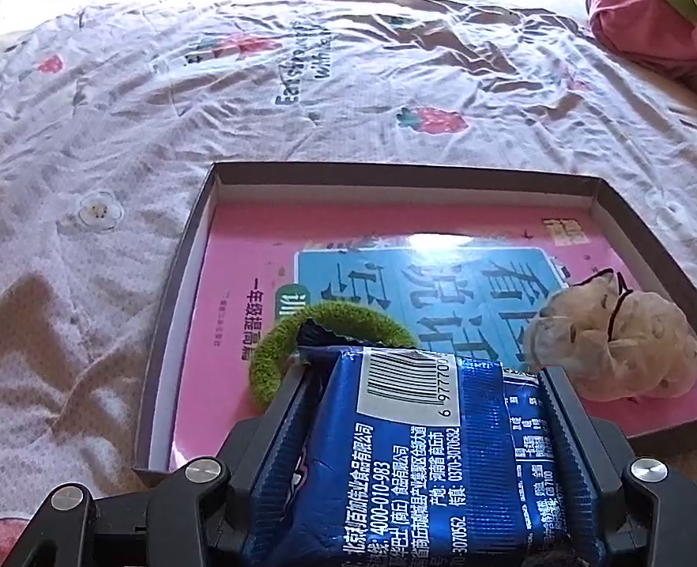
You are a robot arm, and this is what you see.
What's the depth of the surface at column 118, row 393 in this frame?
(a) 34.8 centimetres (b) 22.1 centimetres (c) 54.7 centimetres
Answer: (b) 22.1 centimetres
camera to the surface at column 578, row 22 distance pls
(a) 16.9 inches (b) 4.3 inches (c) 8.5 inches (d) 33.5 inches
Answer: (d) 33.5 inches
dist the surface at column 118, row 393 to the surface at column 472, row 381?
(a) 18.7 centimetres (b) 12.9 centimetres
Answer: (a) 18.7 centimetres
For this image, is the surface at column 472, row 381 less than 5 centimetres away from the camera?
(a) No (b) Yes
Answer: (a) No
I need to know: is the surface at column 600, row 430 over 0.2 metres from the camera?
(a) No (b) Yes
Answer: (a) No
